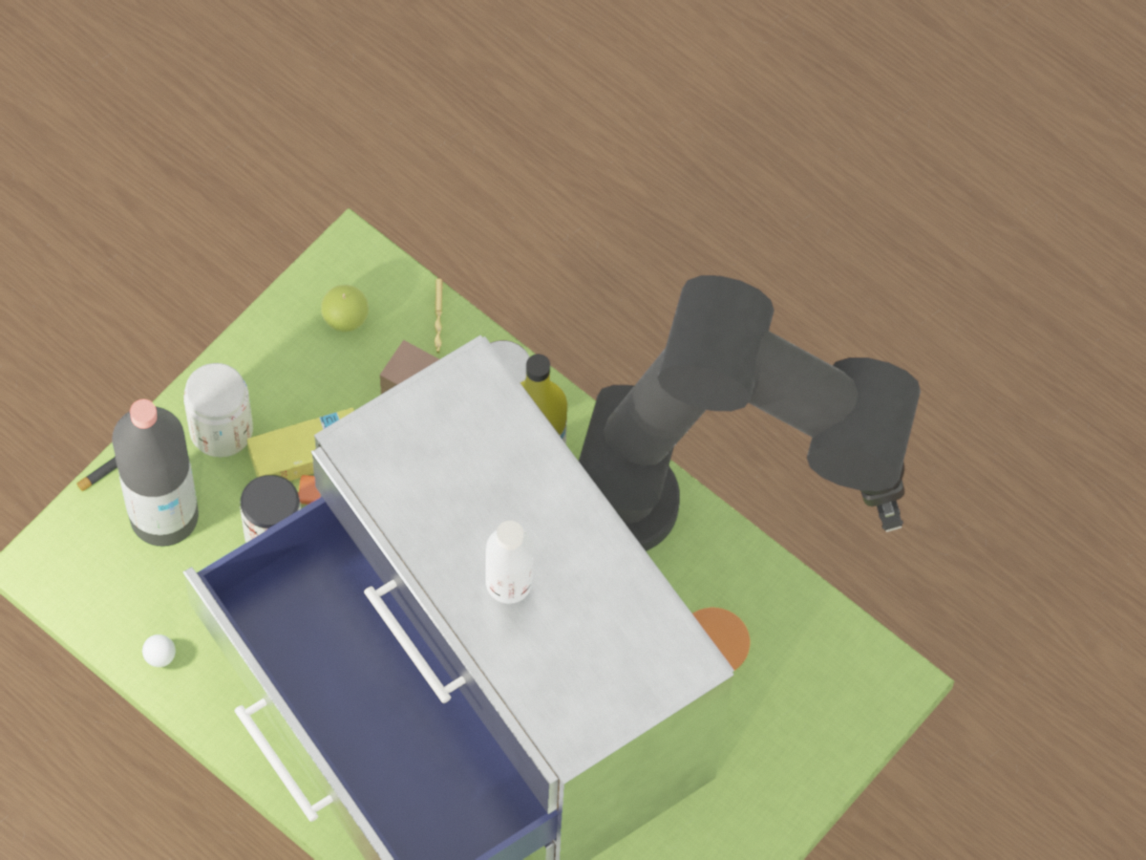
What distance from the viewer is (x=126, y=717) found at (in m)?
5.417

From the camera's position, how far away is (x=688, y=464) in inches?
220.92

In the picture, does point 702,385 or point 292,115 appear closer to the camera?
point 702,385

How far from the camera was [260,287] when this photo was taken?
5724 millimetres

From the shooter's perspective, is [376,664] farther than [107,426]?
No

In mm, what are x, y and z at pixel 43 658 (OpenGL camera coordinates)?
(-796, -344, -5453)

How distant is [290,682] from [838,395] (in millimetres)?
764

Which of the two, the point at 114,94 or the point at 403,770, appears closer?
the point at 403,770

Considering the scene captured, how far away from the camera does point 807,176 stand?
19.125 ft

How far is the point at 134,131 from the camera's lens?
229.76 inches

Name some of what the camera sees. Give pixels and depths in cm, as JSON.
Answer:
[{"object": "ball", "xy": [159, 651], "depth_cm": 448.0}]

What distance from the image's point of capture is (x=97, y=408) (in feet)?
18.468

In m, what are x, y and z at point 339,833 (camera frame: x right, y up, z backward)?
(-0.285, -0.492, -4.427)

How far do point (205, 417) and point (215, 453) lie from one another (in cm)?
10.0

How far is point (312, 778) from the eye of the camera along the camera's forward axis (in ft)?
14.106

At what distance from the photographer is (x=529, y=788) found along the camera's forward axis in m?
4.323

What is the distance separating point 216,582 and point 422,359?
44.3 centimetres

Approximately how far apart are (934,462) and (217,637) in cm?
161.3
